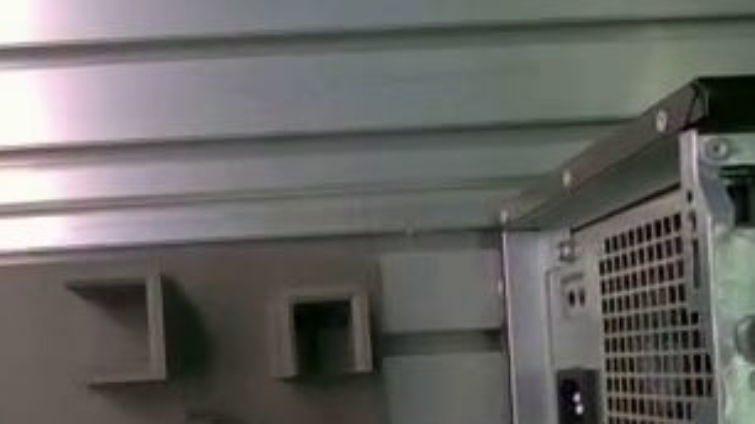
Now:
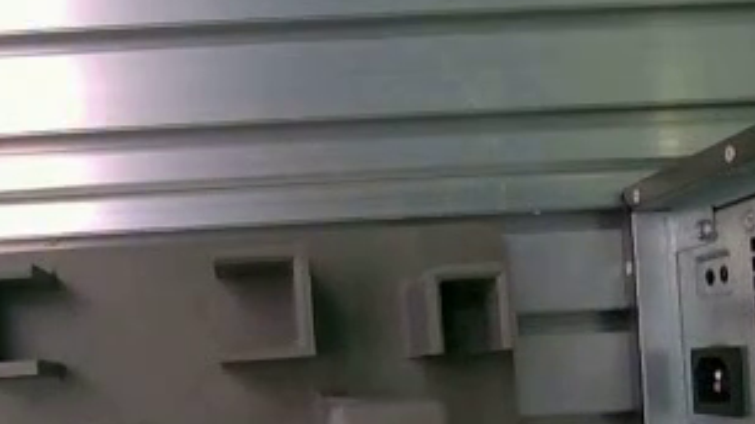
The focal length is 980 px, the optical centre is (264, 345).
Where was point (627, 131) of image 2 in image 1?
[502, 150]
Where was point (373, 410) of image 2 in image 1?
out of view
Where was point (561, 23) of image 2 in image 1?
[435, 41]
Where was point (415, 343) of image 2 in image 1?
[278, 365]
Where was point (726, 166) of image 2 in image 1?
[567, 189]
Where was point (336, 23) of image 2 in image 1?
[208, 42]
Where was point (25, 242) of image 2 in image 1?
out of view
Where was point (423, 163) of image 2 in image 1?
[294, 183]
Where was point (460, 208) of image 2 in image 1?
[331, 228]
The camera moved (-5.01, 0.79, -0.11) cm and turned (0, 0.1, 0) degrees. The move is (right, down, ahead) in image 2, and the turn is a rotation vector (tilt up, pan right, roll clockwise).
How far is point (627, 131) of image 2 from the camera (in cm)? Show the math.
Match in image 1: (502, 150)
Lens distortion: small
Without the rotation = (502, 150) rotated by (0, -0.1, 0) degrees = (500, 150)
Parallax in x = 500 − 627 = -127 px
Pixels from centre = 500 − 264 = 236 px
Depth = (focal length × move right − pixels from centre × move ahead) ÷ parallax = (980 × (-5.01) − 236 × (-0.11)) ÷ (-127) = (-4909.8 − (-25.96)) ÷ (-127) = -4883.84 ÷ (-127) = 38.5 cm
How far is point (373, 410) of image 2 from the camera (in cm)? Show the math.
Match in image 1: out of view, so can't triangulate
Depth ≈ 23.0 cm
